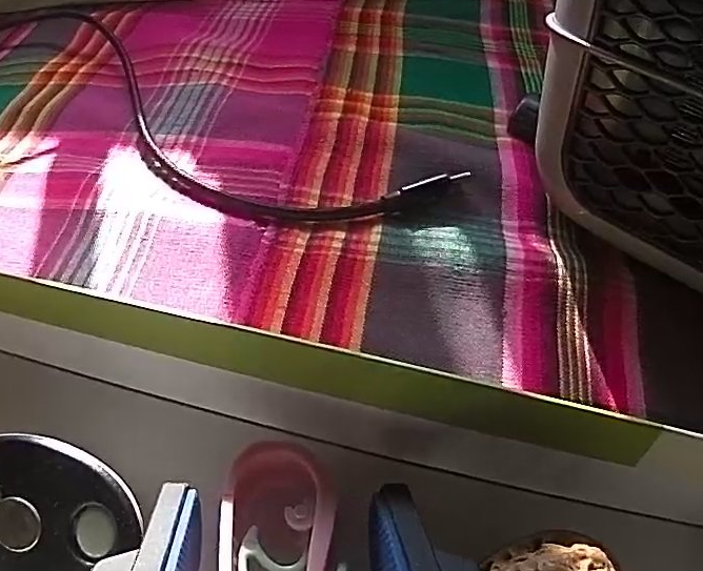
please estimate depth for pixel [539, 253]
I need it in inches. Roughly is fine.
7

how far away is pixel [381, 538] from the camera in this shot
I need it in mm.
104

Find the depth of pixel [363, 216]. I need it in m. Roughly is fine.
0.19

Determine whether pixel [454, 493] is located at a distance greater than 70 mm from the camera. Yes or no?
yes

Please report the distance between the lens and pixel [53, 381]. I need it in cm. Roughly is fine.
15

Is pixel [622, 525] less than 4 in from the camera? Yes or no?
no

